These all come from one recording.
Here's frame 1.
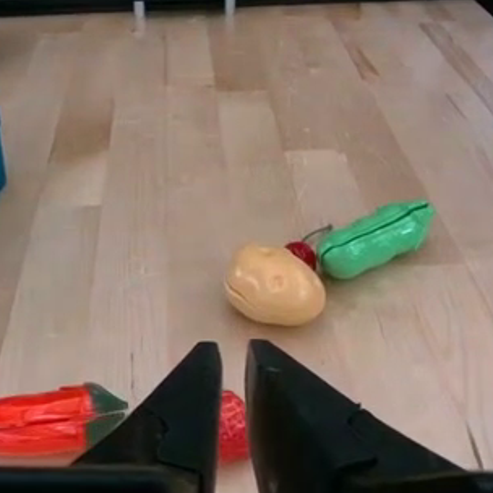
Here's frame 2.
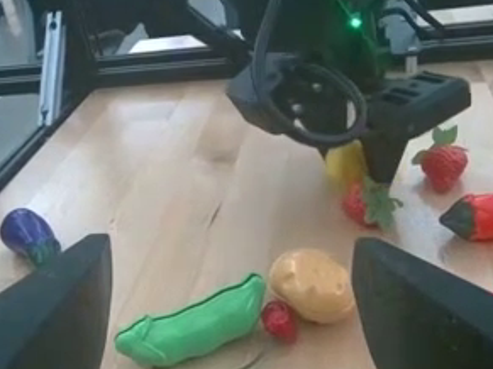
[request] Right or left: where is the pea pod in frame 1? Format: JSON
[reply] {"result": "right"}
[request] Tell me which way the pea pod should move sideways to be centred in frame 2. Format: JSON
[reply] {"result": "right"}
